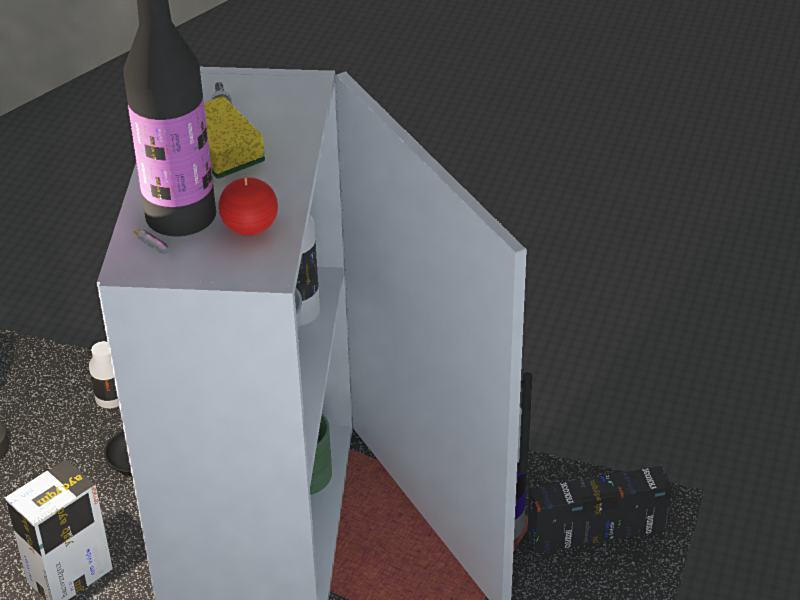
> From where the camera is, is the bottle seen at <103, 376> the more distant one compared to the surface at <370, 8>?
no
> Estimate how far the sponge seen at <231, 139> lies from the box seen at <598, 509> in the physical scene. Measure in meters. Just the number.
0.72
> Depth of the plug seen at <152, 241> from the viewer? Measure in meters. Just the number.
1.74
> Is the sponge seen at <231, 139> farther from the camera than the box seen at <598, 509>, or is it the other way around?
box
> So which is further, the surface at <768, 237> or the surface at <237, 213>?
surface at <768, 237>
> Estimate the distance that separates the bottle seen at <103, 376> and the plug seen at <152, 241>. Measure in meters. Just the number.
0.69
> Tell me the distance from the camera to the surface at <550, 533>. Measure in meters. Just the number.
2.19
